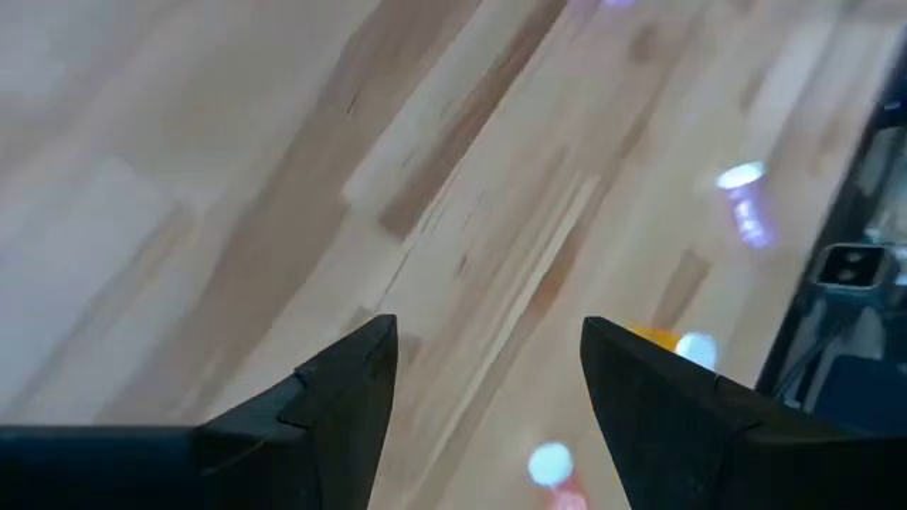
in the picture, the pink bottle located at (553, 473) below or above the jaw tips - below
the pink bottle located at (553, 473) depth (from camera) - 298mm
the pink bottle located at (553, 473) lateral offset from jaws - right by 53mm
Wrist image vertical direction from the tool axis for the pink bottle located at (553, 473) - down
